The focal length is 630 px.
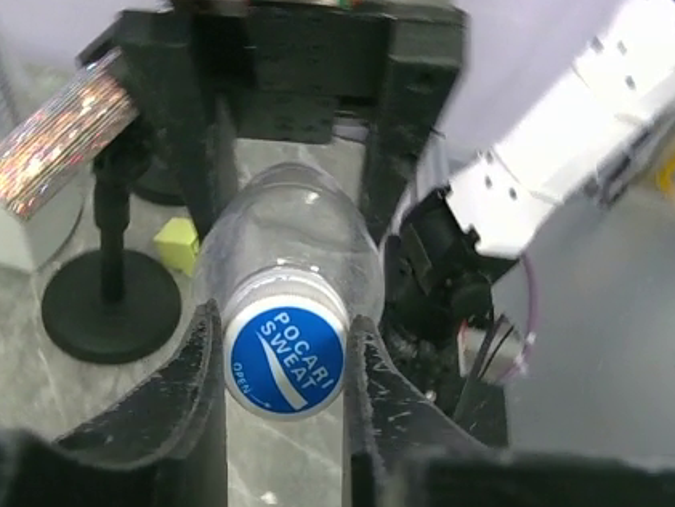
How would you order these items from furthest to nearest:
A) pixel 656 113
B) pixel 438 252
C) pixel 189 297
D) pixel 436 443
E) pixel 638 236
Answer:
pixel 638 236, pixel 189 297, pixel 438 252, pixel 656 113, pixel 436 443

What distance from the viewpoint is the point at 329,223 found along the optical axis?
17.3cm

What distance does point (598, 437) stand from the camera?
22.31 inches

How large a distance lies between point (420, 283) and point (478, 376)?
0.410ft

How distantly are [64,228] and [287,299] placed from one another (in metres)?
0.464

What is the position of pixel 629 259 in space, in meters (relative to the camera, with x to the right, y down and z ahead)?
(0.342, 0.007, 0.739)

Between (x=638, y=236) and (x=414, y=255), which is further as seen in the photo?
(x=638, y=236)

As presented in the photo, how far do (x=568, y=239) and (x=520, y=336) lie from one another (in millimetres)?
173

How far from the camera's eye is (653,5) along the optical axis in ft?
1.210

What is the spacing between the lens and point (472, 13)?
66.6 cm

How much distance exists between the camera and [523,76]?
717 millimetres

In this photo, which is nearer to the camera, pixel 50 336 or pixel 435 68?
pixel 435 68

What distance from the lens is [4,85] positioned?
0.432 meters

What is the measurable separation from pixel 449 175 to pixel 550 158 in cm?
32.2

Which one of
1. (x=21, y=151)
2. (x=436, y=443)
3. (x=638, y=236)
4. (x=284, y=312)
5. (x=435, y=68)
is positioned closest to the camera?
(x=436, y=443)

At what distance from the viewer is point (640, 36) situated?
37.6cm

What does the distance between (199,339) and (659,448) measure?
1.905ft

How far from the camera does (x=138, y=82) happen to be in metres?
0.173

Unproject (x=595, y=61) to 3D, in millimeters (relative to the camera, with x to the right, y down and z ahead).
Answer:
(164, -122, 399)

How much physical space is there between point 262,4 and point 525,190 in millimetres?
320

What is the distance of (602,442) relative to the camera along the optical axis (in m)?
0.563

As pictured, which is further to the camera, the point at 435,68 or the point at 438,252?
the point at 438,252

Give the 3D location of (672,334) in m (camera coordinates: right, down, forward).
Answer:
(0.360, 0.087, 0.678)
